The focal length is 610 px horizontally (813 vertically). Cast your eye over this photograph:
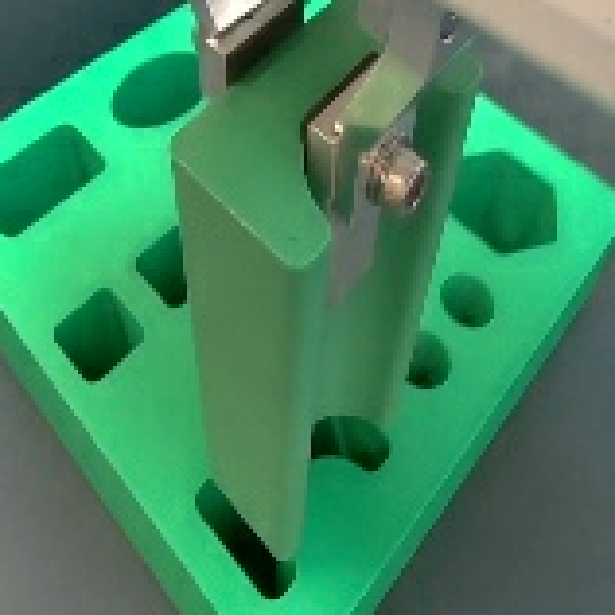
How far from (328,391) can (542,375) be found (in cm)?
15.5

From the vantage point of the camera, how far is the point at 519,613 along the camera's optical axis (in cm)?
23.6

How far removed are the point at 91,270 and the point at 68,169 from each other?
0.239ft

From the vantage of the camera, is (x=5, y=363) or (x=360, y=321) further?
(x=5, y=363)

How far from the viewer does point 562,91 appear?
353mm

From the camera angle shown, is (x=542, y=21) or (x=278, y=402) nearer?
(x=542, y=21)

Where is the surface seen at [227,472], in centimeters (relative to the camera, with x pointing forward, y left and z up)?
(16.6, 2.2, -3.5)

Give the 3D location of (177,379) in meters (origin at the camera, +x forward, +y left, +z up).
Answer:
(0.215, 0.047, -0.020)

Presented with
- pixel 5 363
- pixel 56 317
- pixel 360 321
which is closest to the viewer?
pixel 360 321

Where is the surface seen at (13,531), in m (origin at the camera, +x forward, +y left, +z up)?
(0.230, 0.118, -0.067)

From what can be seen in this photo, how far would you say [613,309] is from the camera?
32.0 centimetres

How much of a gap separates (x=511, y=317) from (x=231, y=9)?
161 millimetres

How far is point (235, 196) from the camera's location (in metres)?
0.11

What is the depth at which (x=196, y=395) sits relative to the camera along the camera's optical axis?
0.21m

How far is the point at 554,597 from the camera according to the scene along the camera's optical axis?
0.24 m

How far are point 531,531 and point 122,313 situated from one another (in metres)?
0.18

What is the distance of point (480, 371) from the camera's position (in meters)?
0.23

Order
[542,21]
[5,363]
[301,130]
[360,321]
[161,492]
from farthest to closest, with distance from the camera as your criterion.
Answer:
[5,363] > [161,492] > [360,321] > [301,130] > [542,21]

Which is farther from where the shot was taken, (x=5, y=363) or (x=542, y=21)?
(x=5, y=363)

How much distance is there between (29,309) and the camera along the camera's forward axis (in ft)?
0.74

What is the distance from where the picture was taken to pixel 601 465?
27.3 cm

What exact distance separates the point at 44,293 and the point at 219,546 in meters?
0.10

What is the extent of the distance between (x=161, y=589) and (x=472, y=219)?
0.661 feet
